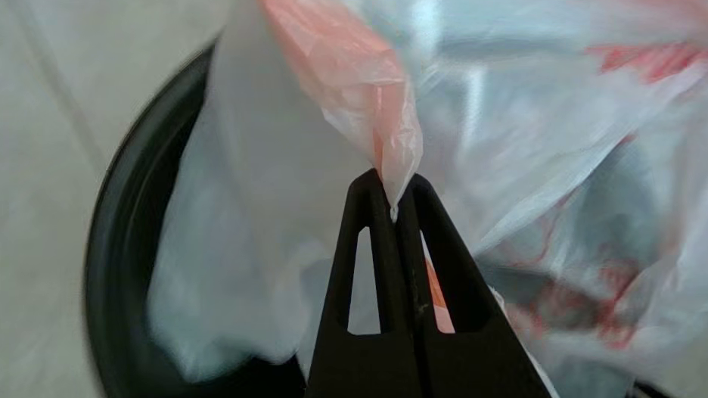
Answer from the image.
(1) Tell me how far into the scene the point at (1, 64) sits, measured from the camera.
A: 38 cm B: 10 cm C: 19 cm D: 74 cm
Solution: A
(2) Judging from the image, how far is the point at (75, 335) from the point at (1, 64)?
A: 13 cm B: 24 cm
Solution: B
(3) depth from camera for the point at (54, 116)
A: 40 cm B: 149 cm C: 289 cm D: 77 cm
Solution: A
